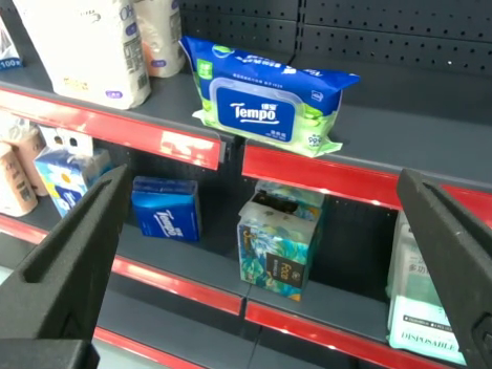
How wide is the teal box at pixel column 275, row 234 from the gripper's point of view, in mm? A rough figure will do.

127 mm

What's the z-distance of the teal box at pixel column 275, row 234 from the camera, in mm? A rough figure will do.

552 mm

